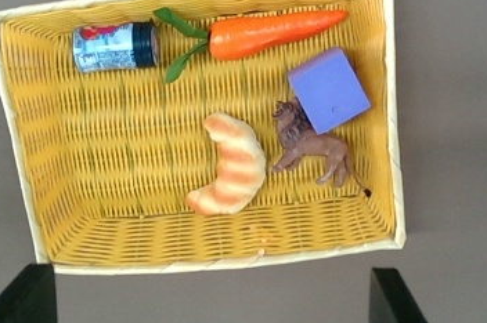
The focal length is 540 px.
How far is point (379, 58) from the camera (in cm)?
52.0
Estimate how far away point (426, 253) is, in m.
0.61
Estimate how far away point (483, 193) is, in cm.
59.6
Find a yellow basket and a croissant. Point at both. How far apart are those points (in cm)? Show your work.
Yellow basket: pixel (114, 145), depth ≈ 59.8 cm
Croissant: pixel (240, 180), depth ≈ 56.3 cm
Difference across the image ≈ 14.5 cm
Depth difference = 59.8 - 56.3 = 3.5 cm
Distance = sqrt(difference across the image^2 + depth difference^2) = sqrt(14.5^2 + 3.5^2) = 14.9 cm
